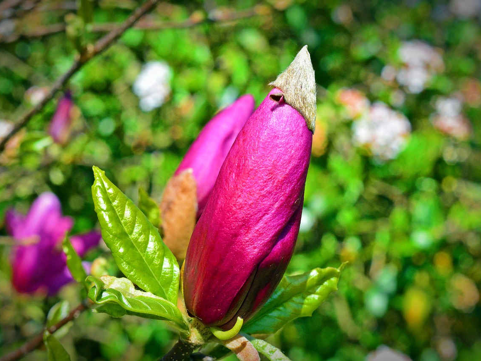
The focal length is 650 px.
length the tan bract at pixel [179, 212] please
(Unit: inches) ~1.2 in.
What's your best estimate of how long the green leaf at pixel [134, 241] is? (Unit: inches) ~1.8 in.
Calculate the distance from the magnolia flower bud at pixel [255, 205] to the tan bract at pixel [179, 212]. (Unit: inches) ~2.0 in.
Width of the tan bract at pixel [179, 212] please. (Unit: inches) ~0.5 in.
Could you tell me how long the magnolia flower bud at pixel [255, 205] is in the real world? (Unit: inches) ~3.0 in.
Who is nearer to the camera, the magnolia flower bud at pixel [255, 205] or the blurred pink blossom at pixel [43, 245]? The magnolia flower bud.
